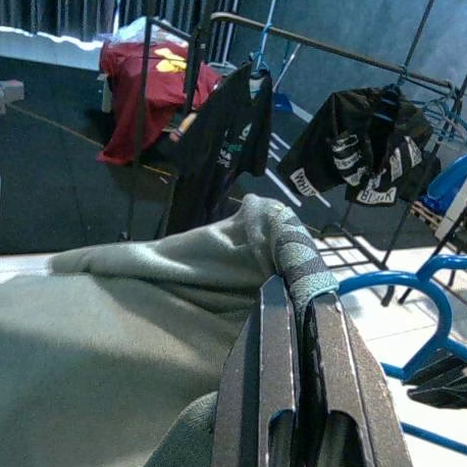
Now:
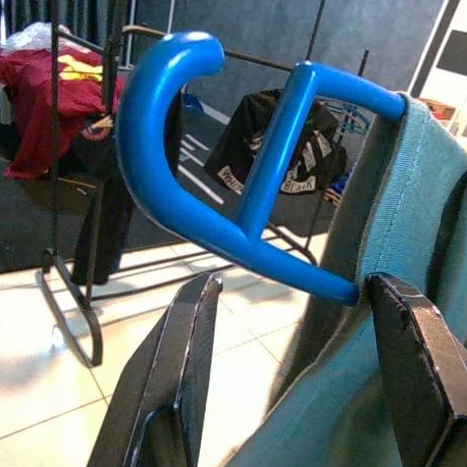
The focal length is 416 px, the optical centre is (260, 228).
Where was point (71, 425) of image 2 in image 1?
hidden
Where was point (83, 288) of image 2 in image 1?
hidden
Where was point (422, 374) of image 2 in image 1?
on the gripper
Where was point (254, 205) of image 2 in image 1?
moved
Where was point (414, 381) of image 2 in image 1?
on the gripper
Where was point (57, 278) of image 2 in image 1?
hidden
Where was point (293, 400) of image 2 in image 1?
moved
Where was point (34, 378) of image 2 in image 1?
hidden
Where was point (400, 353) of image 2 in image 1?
on the gripper
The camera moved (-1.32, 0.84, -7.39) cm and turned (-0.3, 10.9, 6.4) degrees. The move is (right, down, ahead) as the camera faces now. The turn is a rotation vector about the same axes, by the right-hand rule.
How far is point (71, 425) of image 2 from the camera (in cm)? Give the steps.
Match in image 1: hidden, so can't triangulate
Depth by eye ~ 95.9 cm
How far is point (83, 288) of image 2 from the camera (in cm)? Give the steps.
Match in image 1: hidden, so can't triangulate
Depth by eye ~ 124.2 cm
